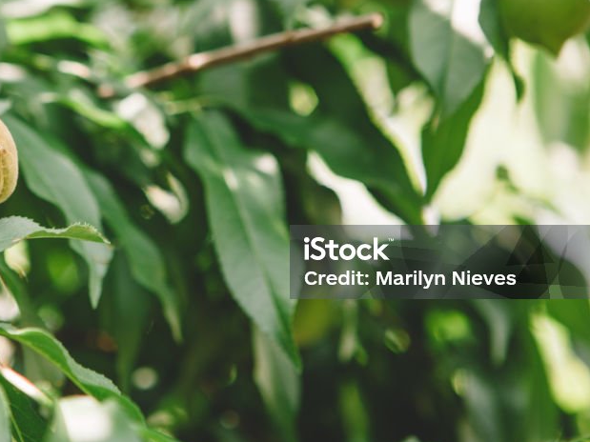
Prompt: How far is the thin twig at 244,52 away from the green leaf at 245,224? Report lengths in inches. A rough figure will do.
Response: 4 in

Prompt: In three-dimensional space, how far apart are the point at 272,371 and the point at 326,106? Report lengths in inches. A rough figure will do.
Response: 5 in

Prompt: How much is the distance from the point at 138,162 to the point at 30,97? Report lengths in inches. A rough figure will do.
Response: 3 in

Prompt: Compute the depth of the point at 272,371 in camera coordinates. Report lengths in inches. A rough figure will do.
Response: 22 in

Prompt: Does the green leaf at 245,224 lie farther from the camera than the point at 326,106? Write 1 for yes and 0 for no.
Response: 0

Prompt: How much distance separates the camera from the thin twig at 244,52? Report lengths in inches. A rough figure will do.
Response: 23 in

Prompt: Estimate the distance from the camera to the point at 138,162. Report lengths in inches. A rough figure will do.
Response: 23 in

